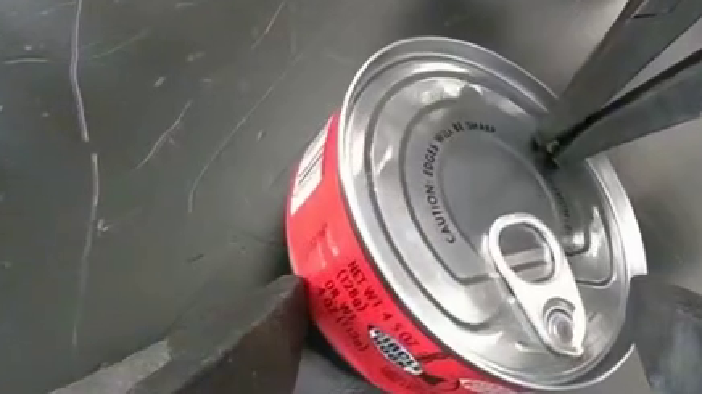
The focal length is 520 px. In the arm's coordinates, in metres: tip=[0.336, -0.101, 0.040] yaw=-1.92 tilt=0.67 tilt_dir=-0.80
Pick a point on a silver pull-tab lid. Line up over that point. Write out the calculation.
Silver pull-tab lid: pixel (466, 233)
Where the gripper would land: (471, 296)
Error right in the image ≈ 0.000 m
Error up in the image ≈ 0.014 m
Image right, in the arm's axes = (cos(yaw), sin(yaw)) = (cos(-1.92), sin(-1.92)) = (-0.342, -0.940)
Image up, in the arm's axes = (-sin(yaw), cos(yaw)) = (0.940, -0.342)
Move = error right × image right + error up × image up = 0.000 × (-0.342, -0.940) + 0.014 × (0.940, -0.342) = (0.013, -0.005) m
New position = tip + move = (0.336, -0.101) + (0.013, -0.005) = (0.349, -0.106) m
Length of the move = √(0.013² + (-0.005)²) = 0.014 m
Already lined up (within 0.02 m)? 0.014 < 0.02, so yes
